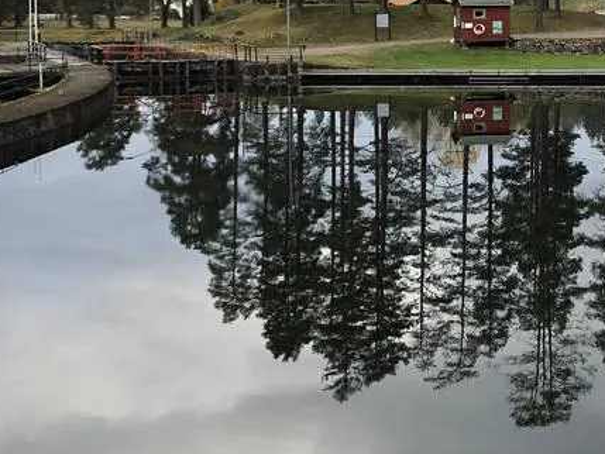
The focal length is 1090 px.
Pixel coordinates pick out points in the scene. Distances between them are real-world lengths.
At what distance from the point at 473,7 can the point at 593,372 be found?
45.5 metres

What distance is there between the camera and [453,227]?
21.5 m

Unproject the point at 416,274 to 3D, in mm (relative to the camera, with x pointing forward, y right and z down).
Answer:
(18018, 1897, 779)

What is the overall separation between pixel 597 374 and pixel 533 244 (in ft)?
22.7

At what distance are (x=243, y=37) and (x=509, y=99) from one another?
26.4m

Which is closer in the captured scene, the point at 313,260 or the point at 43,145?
the point at 313,260

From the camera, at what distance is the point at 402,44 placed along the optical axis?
2368 inches

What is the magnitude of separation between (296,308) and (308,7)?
56.3 meters

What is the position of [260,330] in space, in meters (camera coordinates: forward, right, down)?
(15.37, -0.55, 1.41)

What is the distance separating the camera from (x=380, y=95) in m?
48.6

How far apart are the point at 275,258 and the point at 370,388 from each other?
21.6 ft

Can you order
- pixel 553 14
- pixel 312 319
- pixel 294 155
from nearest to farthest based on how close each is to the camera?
pixel 312 319, pixel 294 155, pixel 553 14

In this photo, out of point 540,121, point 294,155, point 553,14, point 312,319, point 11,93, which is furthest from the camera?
point 553,14

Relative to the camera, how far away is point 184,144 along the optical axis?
3449 centimetres

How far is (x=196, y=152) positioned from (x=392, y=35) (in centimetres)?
3353

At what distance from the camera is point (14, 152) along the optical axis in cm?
3204

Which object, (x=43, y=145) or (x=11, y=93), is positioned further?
(x=11, y=93)

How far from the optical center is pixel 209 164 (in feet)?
99.5

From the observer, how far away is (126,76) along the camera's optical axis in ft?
183

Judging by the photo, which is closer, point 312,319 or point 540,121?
point 312,319

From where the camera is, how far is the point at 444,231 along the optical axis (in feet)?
69.3

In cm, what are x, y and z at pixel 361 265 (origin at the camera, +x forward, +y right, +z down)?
(1870, 103, 65)

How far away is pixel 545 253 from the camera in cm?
1909
